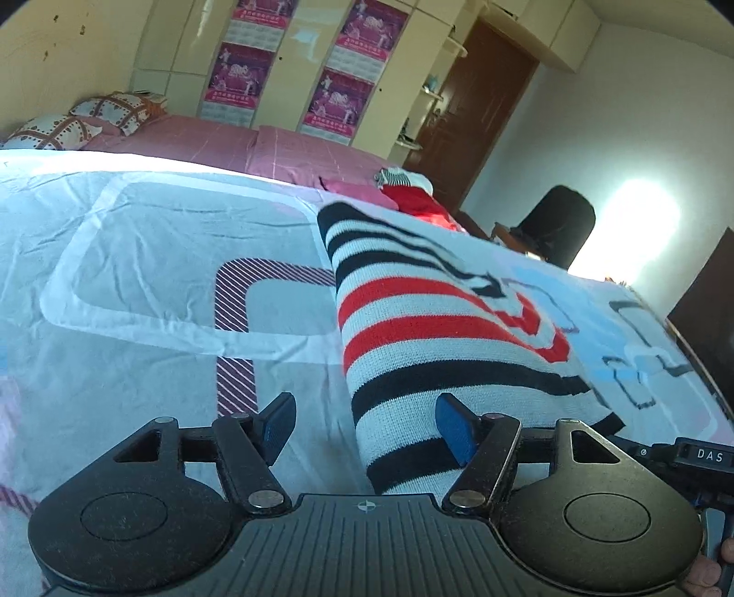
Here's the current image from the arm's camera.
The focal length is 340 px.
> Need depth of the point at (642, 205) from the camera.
About 1.82 m.
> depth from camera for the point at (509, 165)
About 3.04 m.
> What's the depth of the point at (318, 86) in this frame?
About 2.02 m.
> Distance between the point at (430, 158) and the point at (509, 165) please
About 0.82 m.
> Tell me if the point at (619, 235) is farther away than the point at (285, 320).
Yes.
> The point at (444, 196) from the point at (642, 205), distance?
About 2.11 m.
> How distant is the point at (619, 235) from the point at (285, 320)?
About 2.72 m.
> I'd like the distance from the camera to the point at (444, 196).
About 3.49 m.
